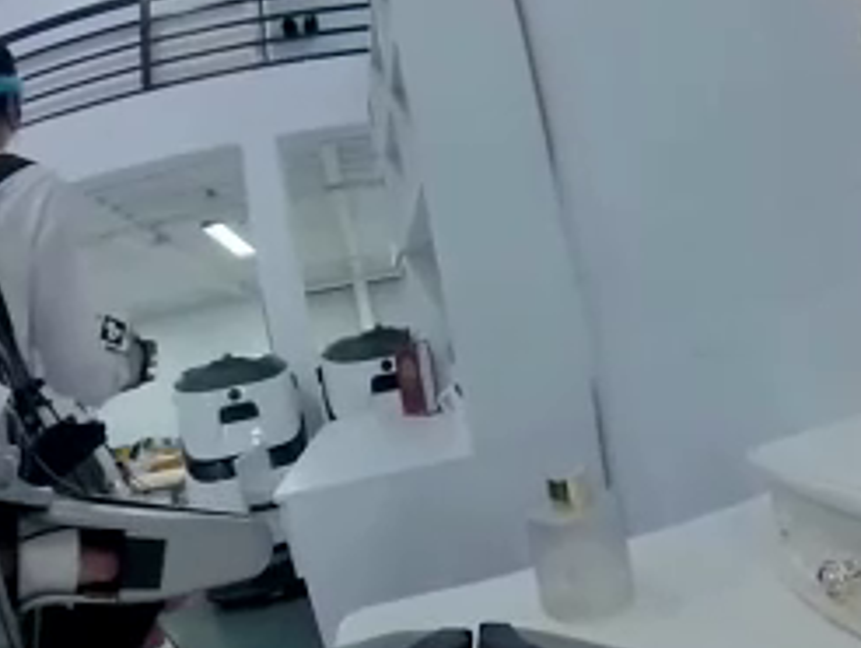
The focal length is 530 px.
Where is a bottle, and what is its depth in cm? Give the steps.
Location: (579, 541)
Opposite edges: (535, 553), (625, 540)
Apparent size = √((625 − 535)² + (553 − 540)²) = 91 px
Actual size ≈ 6.0 cm
Distance = focal length × actual size ÷ apparent size = 530 × 6.0 ÷ 91 = 34.9 cm
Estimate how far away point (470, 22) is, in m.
0.920
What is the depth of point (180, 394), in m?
2.098
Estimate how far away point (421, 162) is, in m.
0.913
